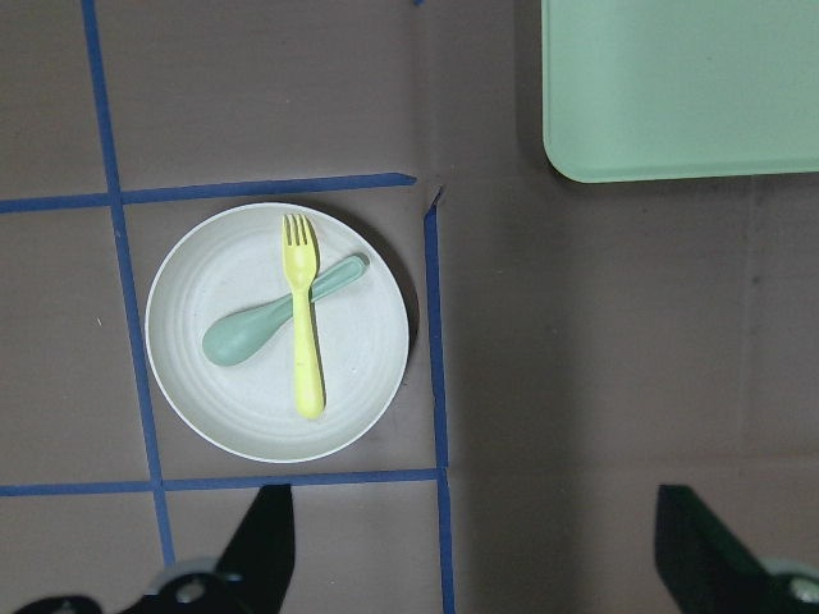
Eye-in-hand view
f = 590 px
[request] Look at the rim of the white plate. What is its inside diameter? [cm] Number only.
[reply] 19
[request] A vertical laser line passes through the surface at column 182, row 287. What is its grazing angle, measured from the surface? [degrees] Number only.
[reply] 61
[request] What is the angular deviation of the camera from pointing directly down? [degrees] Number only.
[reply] 10
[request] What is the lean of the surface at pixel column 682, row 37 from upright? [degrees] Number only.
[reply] 88
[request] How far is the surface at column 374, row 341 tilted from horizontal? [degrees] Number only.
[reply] 5
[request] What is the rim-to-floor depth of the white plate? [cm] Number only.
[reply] 2
